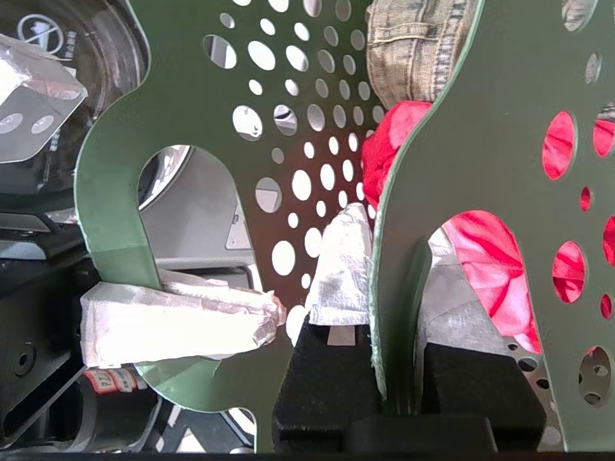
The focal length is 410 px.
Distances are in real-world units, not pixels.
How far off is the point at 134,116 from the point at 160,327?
0.083 meters

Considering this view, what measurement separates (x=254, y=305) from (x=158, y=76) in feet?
0.336

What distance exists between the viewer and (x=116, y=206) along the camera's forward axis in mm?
164

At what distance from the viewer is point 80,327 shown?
0.532 feet

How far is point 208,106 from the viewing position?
19.5cm

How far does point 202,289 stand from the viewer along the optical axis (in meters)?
0.177

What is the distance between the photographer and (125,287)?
16.7 centimetres

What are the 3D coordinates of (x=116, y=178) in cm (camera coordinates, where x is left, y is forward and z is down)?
(7.2, 16.4, -2.0)

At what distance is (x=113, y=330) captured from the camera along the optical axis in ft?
0.524

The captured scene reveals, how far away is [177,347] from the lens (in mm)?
168

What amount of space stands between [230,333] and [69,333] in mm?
58

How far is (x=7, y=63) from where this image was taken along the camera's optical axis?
0.508 feet

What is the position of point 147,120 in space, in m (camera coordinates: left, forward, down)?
(0.063, 0.172, -0.044)

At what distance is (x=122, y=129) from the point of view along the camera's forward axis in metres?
0.166

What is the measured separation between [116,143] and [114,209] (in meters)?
0.025

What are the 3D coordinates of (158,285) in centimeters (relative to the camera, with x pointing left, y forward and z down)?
(6.1, 17.6, 2.3)

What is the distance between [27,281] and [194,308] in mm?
54
